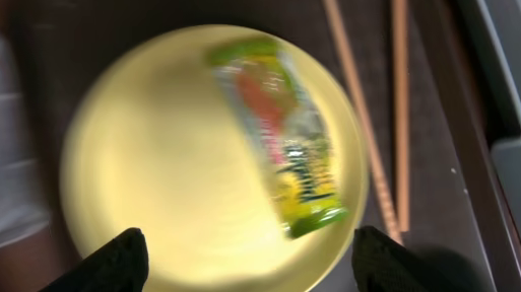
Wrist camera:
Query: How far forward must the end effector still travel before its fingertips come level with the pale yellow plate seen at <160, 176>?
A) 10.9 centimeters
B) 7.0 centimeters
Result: A
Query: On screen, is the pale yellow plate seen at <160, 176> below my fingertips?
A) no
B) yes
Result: A
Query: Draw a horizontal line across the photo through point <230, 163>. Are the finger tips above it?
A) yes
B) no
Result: B
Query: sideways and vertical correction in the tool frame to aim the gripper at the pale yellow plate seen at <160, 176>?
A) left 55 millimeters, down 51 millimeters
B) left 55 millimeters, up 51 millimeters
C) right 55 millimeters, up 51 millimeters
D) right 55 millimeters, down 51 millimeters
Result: A
